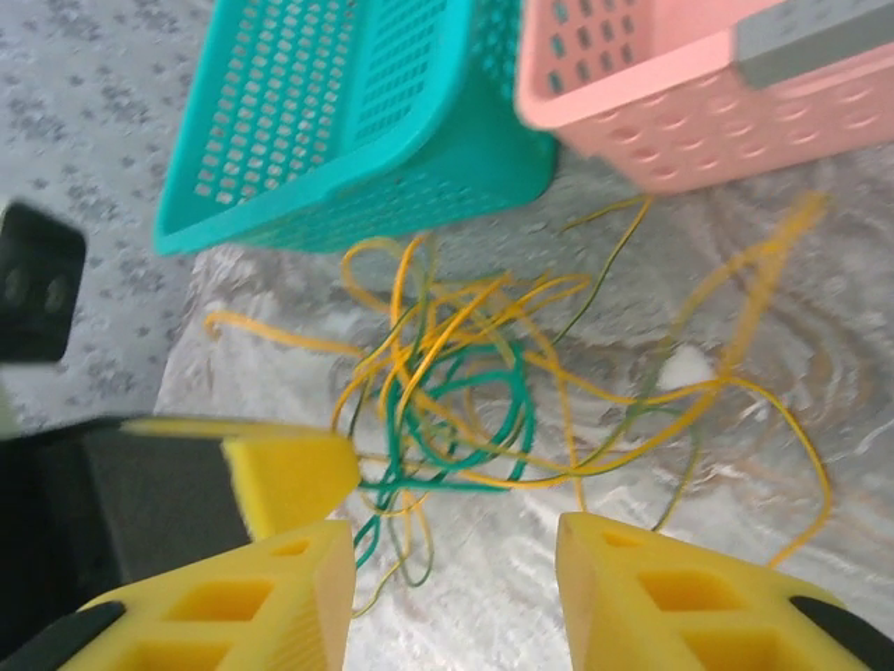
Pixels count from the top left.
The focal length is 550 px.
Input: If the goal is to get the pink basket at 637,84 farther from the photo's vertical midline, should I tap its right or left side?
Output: Left.
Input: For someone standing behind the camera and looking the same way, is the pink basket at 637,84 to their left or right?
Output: Right.
